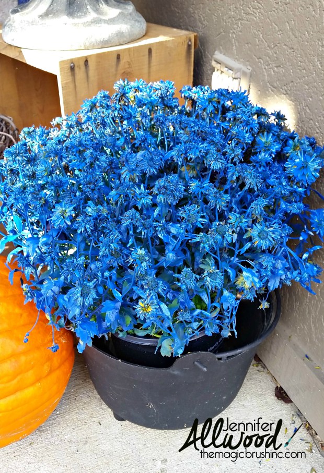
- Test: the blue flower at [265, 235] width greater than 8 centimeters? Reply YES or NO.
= NO
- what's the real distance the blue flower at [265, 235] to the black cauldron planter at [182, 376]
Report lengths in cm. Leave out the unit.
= 32.1
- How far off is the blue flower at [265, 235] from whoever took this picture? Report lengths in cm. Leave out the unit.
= 104.1
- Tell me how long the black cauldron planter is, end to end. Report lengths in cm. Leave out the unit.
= 35.1
